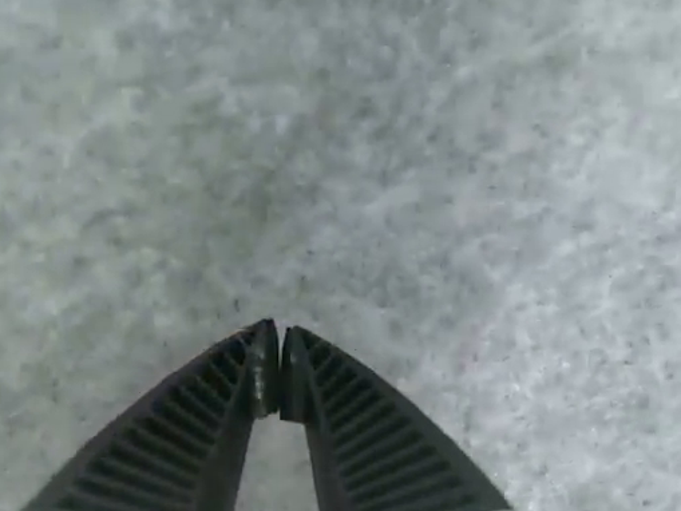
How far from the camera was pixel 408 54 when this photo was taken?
133 mm

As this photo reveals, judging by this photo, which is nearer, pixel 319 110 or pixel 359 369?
pixel 359 369

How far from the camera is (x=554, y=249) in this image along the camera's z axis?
5.66 inches

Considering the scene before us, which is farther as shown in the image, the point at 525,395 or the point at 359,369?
the point at 525,395

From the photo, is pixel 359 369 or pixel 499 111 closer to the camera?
pixel 359 369

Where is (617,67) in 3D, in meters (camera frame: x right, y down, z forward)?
(0.063, -0.043, 0.139)

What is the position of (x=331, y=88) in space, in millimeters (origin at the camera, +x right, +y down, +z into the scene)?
(-2, -37, 133)

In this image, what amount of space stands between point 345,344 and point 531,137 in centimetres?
6.4

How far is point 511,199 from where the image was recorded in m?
0.14

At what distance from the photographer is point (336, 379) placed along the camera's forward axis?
0.11 meters

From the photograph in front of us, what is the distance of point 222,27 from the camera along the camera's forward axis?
128 millimetres

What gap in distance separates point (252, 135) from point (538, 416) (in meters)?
0.10

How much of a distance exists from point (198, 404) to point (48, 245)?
57mm

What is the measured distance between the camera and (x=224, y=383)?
10.9 centimetres

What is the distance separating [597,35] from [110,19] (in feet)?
0.35

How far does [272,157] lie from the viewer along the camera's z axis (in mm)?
133

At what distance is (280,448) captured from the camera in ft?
0.47

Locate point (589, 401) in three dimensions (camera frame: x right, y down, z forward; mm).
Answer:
(61, 36, 150)

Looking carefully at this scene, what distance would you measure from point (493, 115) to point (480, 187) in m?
0.02

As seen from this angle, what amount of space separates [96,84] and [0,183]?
3.0 centimetres

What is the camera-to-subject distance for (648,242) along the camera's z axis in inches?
5.75
